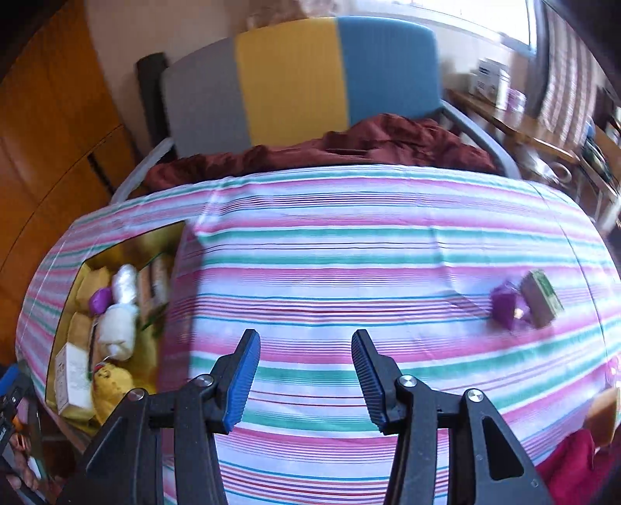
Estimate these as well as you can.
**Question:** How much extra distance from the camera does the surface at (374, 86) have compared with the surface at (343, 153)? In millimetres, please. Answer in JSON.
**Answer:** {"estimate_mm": 165}

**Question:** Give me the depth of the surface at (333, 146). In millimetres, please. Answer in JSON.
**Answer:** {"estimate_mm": 516}

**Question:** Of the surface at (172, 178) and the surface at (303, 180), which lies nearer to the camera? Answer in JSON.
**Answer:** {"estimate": "surface at (303, 180)"}

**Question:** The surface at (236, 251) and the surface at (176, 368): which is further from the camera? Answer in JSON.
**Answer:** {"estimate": "surface at (236, 251)"}

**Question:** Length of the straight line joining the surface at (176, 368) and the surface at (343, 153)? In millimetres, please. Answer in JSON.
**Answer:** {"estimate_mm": 490}

